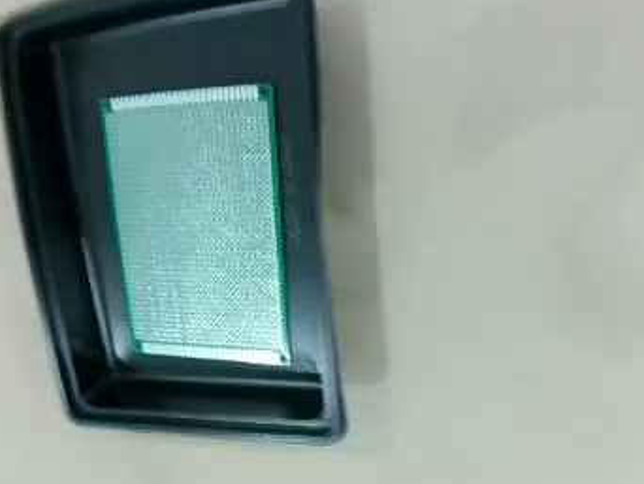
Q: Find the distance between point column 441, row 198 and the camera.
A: 25.8 centimetres
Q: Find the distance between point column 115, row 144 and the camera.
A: 28.8 centimetres
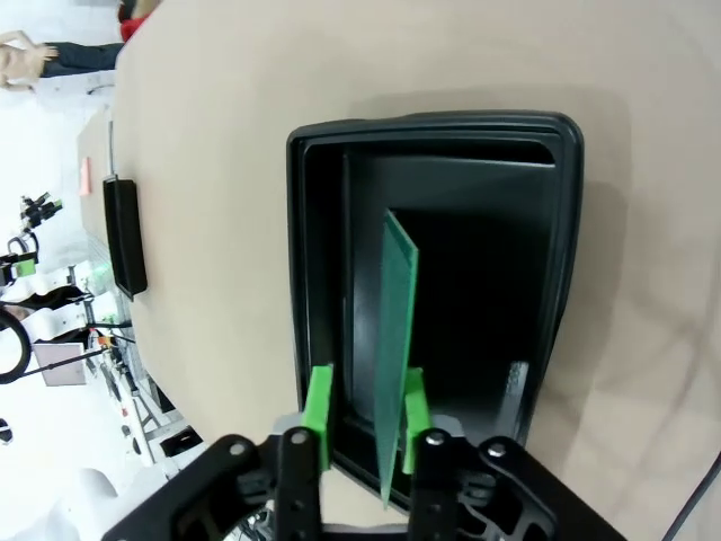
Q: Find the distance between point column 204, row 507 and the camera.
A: 8.1 centimetres
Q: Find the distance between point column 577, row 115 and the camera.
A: 12.2 centimetres
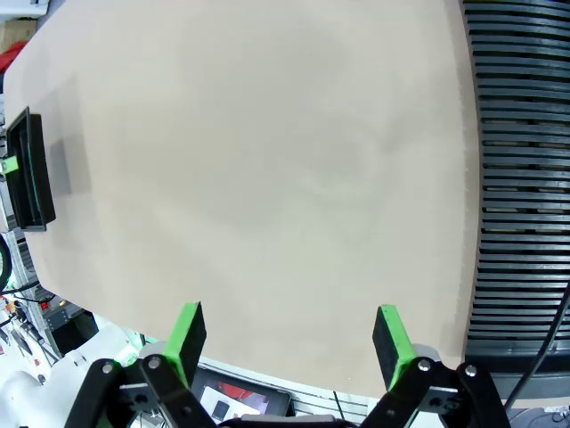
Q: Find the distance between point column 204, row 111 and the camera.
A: 30.2 centimetres
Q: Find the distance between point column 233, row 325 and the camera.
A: 37.2 centimetres
